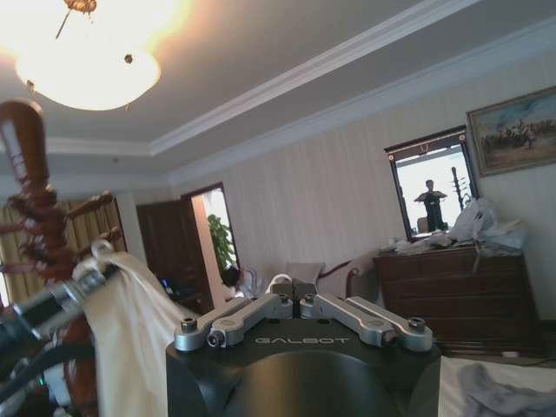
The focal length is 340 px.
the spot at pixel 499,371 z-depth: 1.378 m
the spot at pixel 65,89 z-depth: 1.499 m
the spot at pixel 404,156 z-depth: 3.325 m
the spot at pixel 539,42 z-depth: 2.696 m
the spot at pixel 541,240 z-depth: 2.817 m
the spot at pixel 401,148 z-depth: 3.335 m
